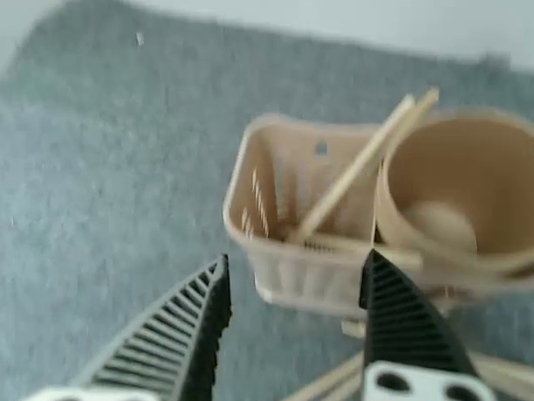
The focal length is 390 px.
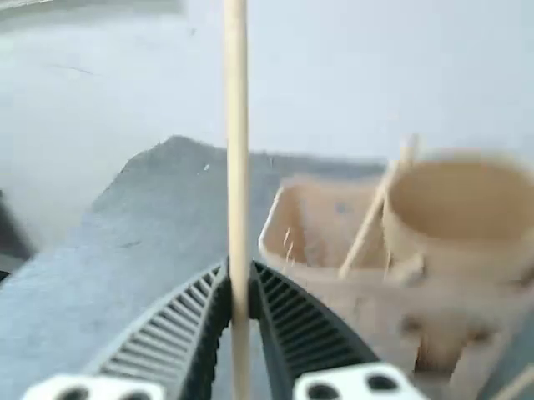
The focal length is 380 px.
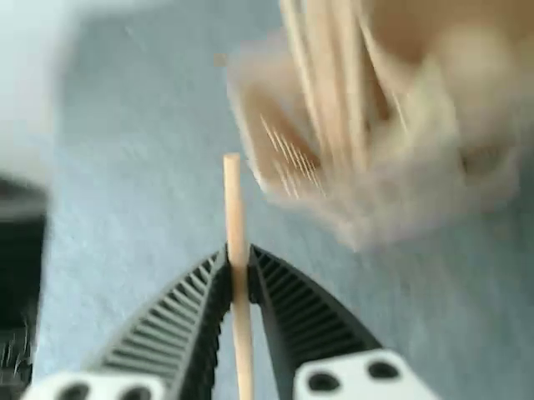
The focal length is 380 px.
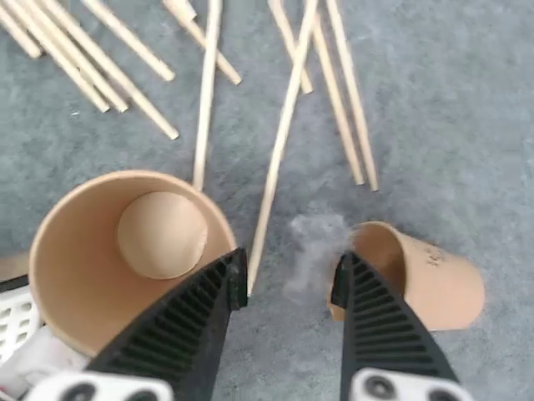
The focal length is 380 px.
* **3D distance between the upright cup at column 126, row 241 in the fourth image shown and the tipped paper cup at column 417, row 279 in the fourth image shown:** 7 inches
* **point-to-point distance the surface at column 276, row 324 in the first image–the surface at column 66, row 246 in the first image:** 8 inches
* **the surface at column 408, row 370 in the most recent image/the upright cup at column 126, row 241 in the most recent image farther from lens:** the upright cup at column 126, row 241 in the most recent image
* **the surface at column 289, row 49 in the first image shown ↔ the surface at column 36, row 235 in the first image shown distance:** 13 inches
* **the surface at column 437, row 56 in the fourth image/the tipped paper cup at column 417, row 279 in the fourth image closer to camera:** the tipped paper cup at column 417, row 279 in the fourth image
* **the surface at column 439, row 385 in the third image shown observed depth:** 11 inches
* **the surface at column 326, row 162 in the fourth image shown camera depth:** 10 inches
